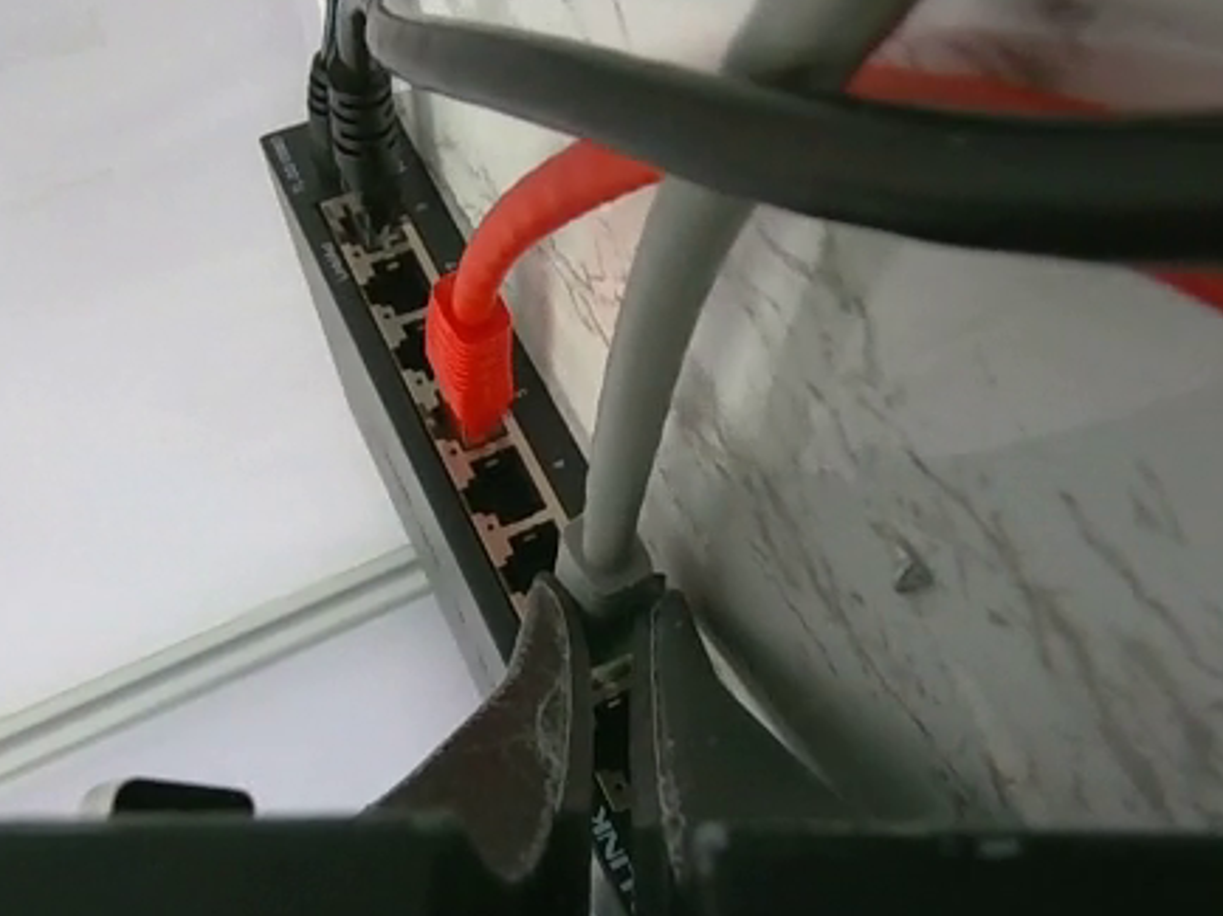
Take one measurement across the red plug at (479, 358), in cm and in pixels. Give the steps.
Actual size ≈ 1.2 cm
Edges: (430, 360), (511, 357)
Size in the image = √((511 - 430)² + (360 - 357)²) = 81 px
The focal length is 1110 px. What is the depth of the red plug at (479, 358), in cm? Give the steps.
Depth = focal length × actual size / size in the image = 1110 × 1.2 / 81 = 16.4 cm
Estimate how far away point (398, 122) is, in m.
0.198
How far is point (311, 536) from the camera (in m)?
0.587
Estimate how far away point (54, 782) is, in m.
0.628
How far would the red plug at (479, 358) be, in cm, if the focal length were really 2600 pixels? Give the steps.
Depth = focal length × actual size / size in the image = 2600 × 1.2 / 81 = 38.5 cm
